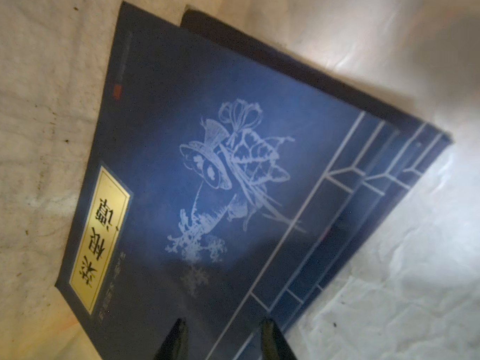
Relative to the yellow label at (99, 239), is steering to the right a move away from or toward it? -> Away from.
If I tell someone to run a cable straight from the camera to one object, which needs more cable, the navy books at (224, 159) or the yellow label at (99, 239)? -> The yellow label.
Should the photographer's focus distance for the yellow label at (99, 239) be set nearer or farther compared with that for the navy books at (224, 159)? -> Farther.
Suppose the frame were flipped horizontally; would the navy books at (224, 159) then be rightward of the yellow label at (99, 239)? -> No.
